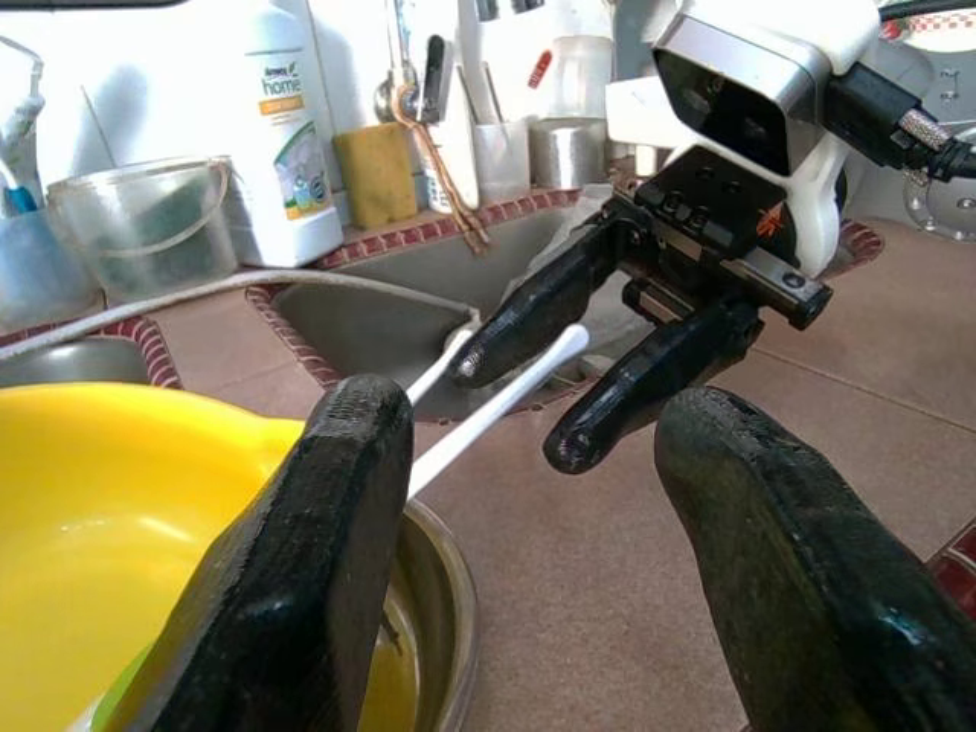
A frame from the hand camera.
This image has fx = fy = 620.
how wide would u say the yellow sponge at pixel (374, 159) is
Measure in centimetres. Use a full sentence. Measured across, the yellow sponge at pixel (374, 159) comes to 6.8 cm.
